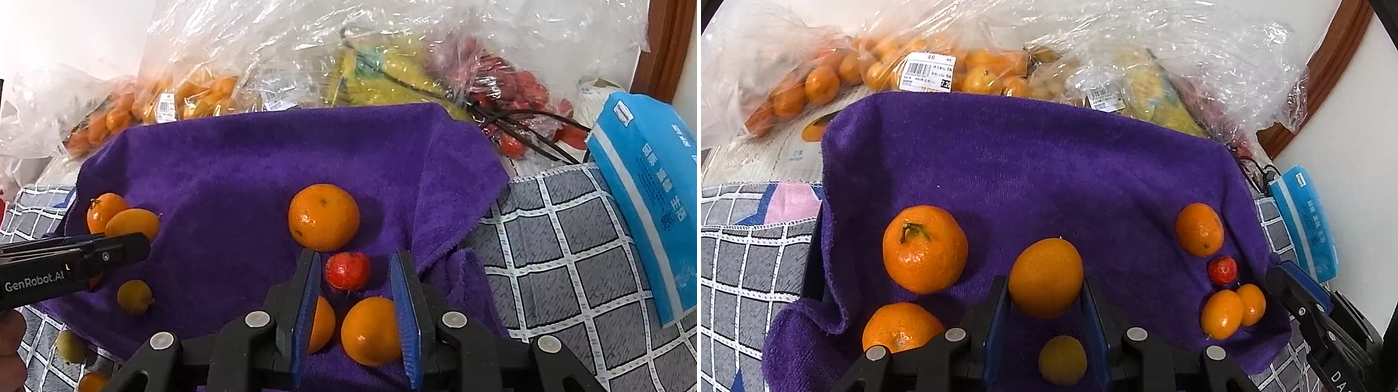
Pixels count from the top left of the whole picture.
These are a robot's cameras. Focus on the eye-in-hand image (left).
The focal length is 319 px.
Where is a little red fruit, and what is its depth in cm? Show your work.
Pixel: (347, 272)
Edge pixels: (347, 252), (347, 291)
Span in pixels = 291 - 252 = 39 px
Physical span ≈ 2.1 cm
Distance = focal length * physical span / span in pixels = 319 * 2.1 / 39 = 17.2 cm
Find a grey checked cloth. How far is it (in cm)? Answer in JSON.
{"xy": [582, 292], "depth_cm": 14.1}
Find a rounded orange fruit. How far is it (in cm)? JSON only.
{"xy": [373, 331], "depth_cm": 12.8}
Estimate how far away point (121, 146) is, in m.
0.274
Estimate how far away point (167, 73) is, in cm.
31.8
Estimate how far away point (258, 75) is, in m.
0.290
